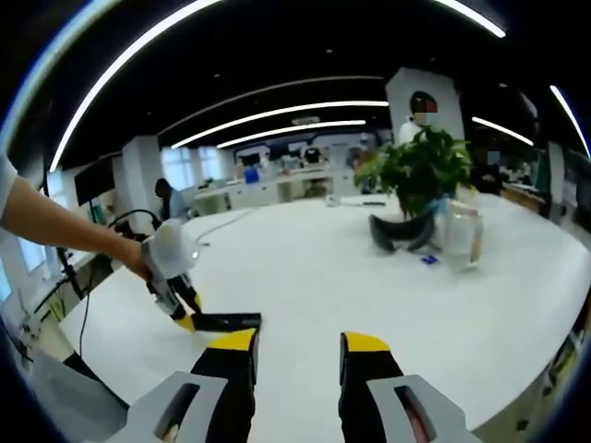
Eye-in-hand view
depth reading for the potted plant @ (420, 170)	39.3cm
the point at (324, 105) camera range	353.3cm
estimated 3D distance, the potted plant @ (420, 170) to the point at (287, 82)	356.2cm
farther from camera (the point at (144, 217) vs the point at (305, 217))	the point at (144, 217)
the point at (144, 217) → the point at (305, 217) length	361.7cm
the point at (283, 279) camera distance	42.8cm
